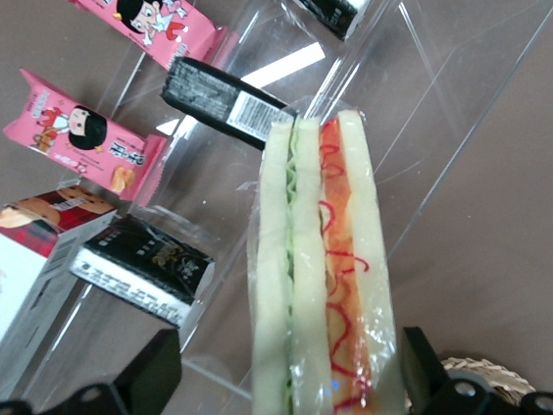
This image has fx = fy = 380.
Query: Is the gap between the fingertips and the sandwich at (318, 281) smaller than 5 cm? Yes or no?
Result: yes
